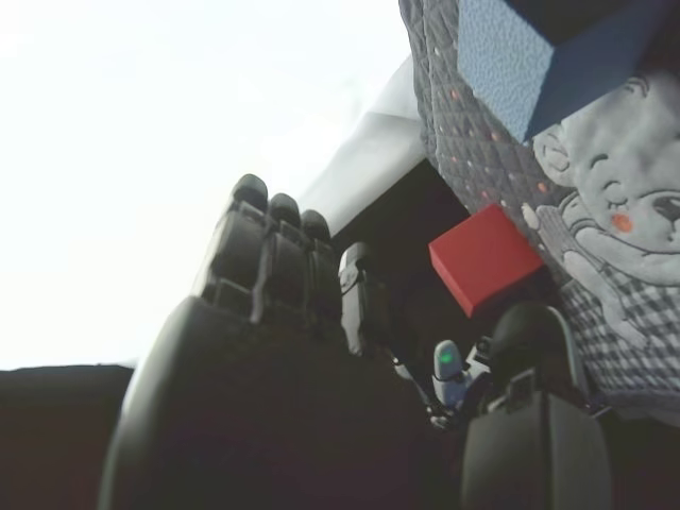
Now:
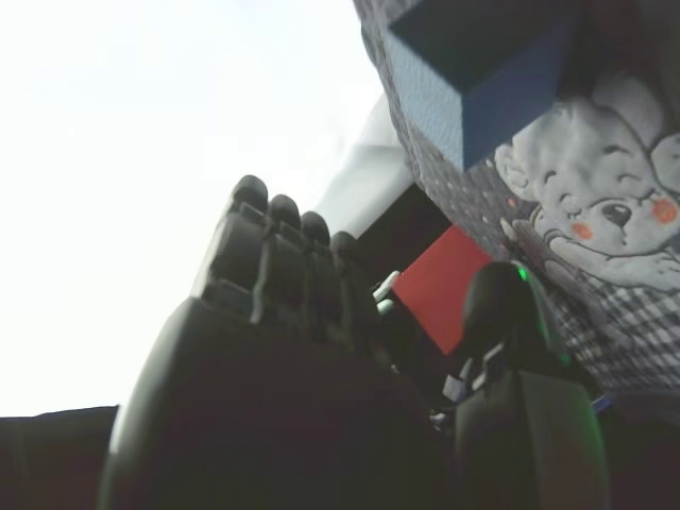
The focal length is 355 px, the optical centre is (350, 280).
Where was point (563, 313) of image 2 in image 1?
[572, 307]
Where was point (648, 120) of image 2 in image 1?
out of view
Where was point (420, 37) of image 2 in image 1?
out of view
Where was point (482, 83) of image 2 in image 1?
[579, 37]
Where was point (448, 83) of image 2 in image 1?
[540, 32]
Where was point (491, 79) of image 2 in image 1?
[589, 33]
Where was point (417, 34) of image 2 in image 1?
out of view
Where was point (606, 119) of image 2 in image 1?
out of view
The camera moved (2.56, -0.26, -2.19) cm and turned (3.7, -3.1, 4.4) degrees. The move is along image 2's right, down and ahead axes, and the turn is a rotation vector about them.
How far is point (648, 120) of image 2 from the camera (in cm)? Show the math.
Same point in image 1: out of view, so can't triangulate
Depth: about 14.6 cm
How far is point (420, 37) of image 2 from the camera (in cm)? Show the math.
Same point in image 1: out of view, so can't triangulate
Depth: about 15.2 cm
